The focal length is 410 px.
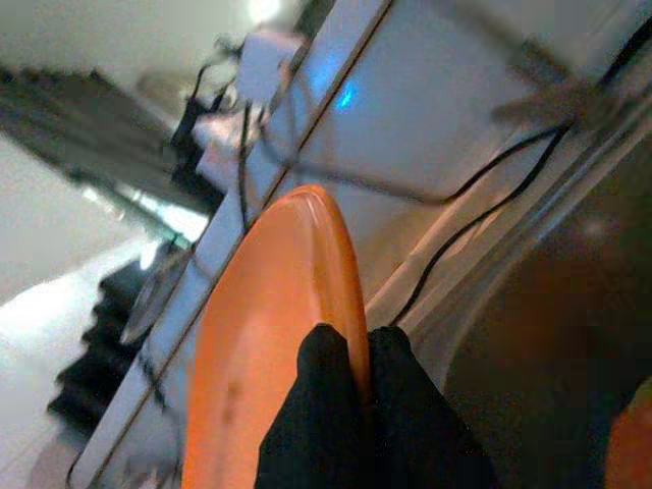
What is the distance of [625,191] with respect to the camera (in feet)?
0.93

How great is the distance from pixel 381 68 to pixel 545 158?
0.16m

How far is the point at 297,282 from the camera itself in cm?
16.5

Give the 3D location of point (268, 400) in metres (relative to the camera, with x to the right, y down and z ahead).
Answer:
(-0.026, 0.069, 0.182)

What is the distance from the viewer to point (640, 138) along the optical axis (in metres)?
0.27

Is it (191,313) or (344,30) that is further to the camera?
(191,313)

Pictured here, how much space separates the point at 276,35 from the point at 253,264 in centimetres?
23.2

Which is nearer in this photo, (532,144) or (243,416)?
(243,416)

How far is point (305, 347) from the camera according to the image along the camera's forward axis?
8.7cm

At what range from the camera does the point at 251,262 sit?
0.21 metres

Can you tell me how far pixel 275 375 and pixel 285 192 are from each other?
0.27 meters

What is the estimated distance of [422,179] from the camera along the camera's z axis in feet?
1.32

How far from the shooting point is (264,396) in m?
0.19

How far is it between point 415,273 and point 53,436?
27.29 inches

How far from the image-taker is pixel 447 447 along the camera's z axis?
0.06 metres

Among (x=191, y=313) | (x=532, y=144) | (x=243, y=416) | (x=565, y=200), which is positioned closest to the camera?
(x=243, y=416)

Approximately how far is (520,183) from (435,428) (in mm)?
350

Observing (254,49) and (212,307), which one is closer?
(212,307)

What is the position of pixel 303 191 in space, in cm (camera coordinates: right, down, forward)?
(-0.9, -2.0, 14.9)

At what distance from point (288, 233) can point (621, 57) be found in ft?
1.08

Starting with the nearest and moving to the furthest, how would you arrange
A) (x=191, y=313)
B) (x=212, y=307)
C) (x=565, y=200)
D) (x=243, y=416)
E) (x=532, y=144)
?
1. (x=243, y=416)
2. (x=212, y=307)
3. (x=565, y=200)
4. (x=532, y=144)
5. (x=191, y=313)

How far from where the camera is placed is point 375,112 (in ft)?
1.26

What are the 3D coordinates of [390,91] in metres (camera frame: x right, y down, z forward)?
(0.059, -0.143, 0.376)
